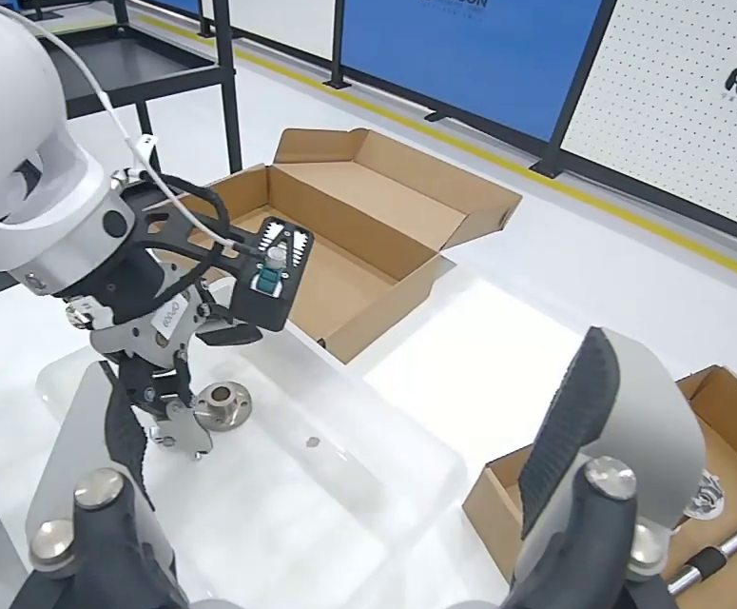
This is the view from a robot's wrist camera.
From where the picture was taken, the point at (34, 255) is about 22.7 cm away.
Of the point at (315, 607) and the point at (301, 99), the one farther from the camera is the point at (301, 99).
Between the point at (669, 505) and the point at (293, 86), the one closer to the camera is the point at (669, 505).
